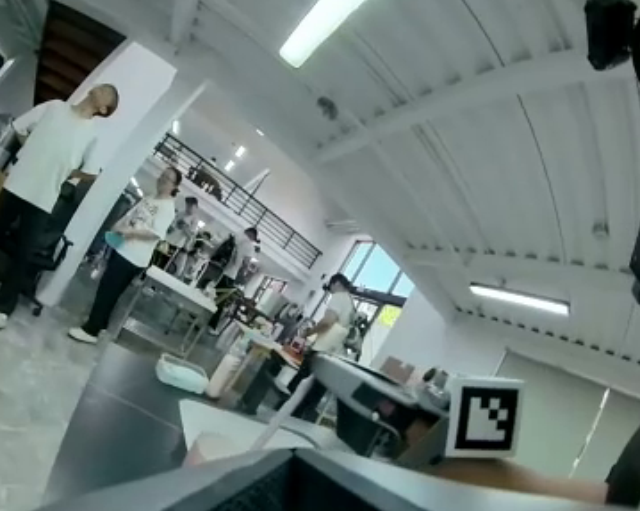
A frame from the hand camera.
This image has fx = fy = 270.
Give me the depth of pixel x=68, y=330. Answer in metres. It's roughly 1.530 m from the lens.
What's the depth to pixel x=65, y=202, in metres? It's 1.812 m away.
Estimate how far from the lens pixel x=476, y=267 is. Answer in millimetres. I'd estimate 2919 mm.
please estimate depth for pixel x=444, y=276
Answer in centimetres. Looks like 381.4 cm.
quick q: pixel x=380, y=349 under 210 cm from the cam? nope
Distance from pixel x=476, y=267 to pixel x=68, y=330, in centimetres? They're about 402.3 cm apart.
